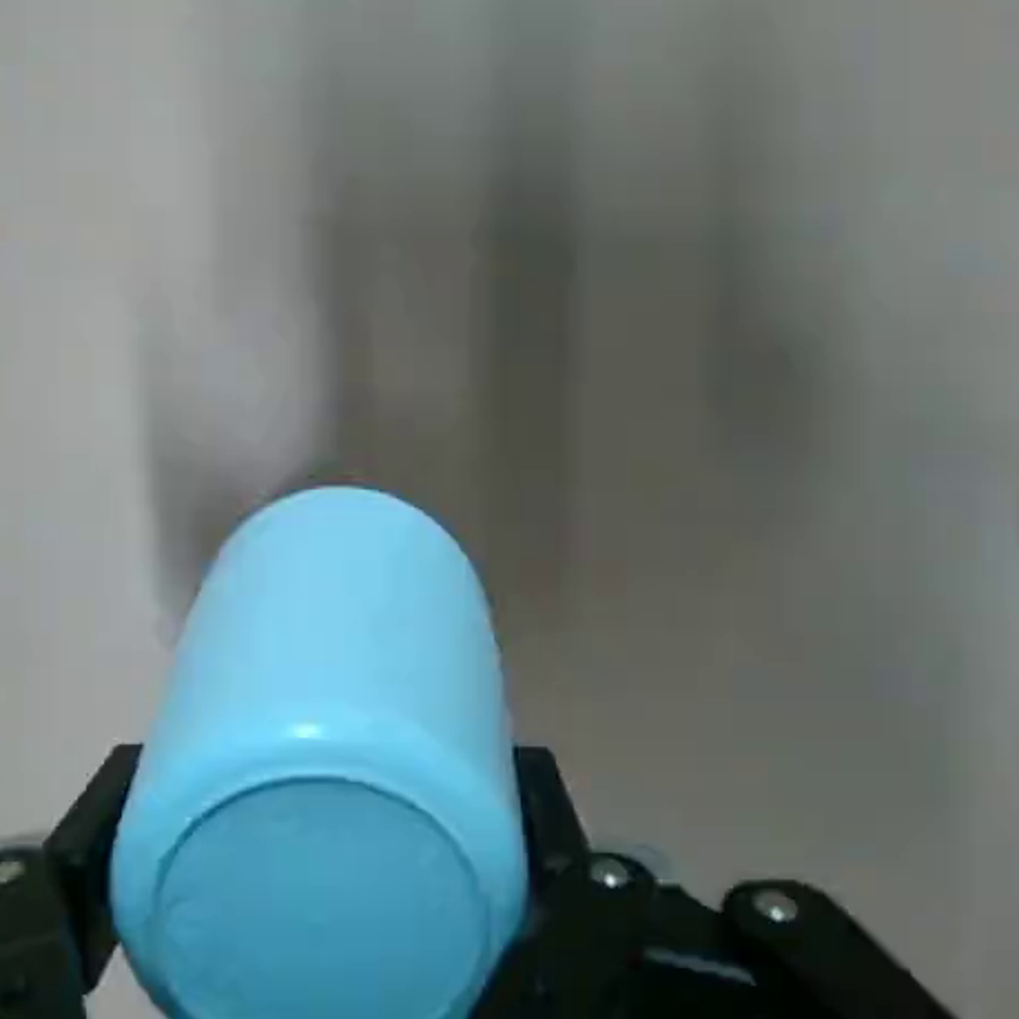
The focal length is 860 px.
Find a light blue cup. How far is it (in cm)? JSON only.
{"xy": [322, 865], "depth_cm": 10.9}
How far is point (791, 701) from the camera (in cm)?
24.0
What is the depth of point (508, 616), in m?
0.24
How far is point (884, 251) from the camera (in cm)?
21.8
